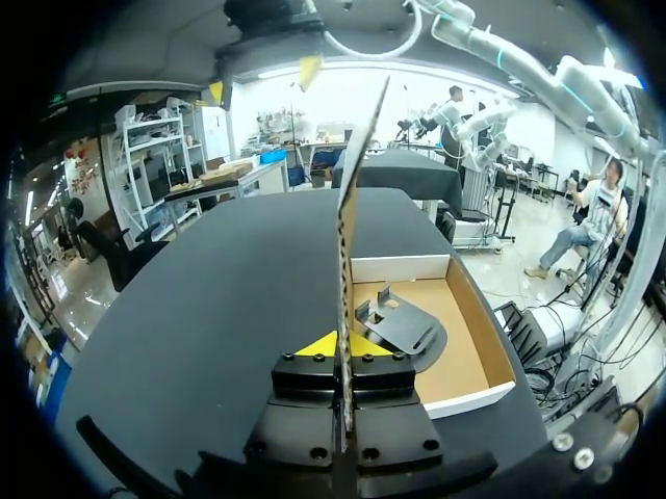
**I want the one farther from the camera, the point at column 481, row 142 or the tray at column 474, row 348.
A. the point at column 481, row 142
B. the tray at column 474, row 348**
A

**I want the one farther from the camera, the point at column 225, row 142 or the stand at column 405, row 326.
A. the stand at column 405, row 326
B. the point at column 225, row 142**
B

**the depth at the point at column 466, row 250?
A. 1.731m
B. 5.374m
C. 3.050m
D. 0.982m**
A

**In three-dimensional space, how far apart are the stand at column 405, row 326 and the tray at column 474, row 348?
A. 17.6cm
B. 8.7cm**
B

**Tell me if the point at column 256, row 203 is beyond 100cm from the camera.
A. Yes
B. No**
B

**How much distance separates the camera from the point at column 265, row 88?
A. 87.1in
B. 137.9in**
B

